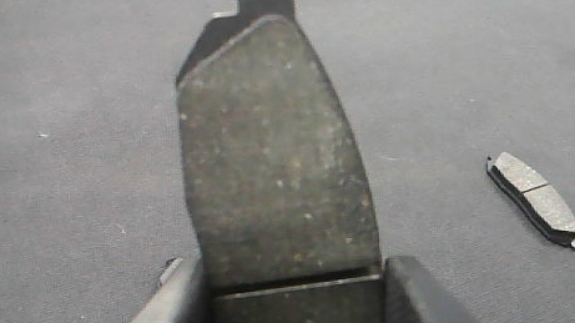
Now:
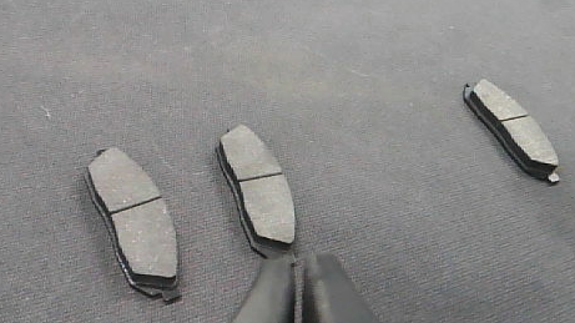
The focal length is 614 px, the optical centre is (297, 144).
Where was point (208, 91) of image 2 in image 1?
hidden
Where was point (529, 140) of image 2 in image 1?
[550, 209]
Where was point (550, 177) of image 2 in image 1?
[573, 243]
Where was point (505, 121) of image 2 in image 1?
[526, 192]
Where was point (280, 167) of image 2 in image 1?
hidden
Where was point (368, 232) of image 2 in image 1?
hidden
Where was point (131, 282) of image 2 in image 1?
out of view
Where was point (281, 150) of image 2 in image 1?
hidden
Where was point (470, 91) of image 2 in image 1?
[492, 165]
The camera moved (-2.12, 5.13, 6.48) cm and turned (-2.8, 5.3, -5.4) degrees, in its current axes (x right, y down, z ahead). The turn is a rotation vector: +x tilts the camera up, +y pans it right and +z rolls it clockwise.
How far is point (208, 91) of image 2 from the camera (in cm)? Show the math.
In image 1: hidden, so can't triangulate
Estimated depth ≈ 47.1 cm
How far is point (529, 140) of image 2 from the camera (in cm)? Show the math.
In image 1: (550, 209)
Lens distortion: small
Without the rotation = (550, 209) rotated by (2.8, -5.3, 5.4) degrees = (479, 197)
Disparity in y = 197 − 140 = 57 px
Pixels from centre = 197 − 144 = 53 px
Depth = (focal length × move down − pixels from centre × move ahead) / disparity = (614 × 5.13 − 53 × 6.48) / 57 = (3149.82 − 343.44) / 57 = 2806.38 / 57 = 49.2 cm
